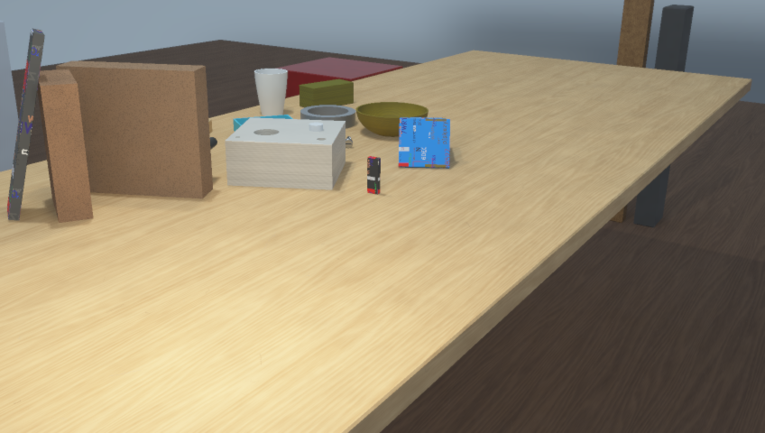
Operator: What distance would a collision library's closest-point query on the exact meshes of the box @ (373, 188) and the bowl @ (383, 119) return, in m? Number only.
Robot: 0.269
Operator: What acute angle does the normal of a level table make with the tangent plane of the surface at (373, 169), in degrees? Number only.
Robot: 0
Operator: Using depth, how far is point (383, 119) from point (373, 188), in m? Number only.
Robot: 0.282
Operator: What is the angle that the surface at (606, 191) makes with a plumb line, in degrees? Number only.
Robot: 90
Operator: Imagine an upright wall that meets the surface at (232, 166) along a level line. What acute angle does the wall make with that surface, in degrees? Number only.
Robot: 0
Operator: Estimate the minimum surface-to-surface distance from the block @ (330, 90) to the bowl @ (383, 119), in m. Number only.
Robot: 0.166
